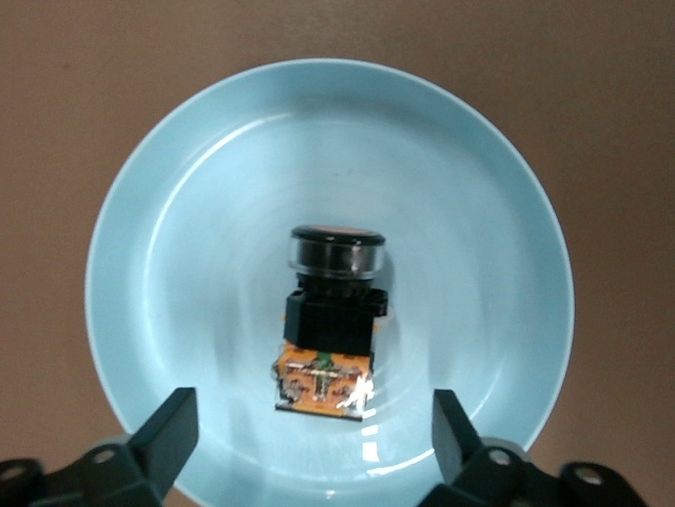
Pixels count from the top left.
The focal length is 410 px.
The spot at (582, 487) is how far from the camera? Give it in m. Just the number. 0.093
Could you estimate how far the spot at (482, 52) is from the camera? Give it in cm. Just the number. 16.0
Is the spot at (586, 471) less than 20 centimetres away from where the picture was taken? yes
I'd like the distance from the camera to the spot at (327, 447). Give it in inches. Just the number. 6.8
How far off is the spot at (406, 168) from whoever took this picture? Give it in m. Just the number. 0.160
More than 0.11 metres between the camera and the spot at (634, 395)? yes
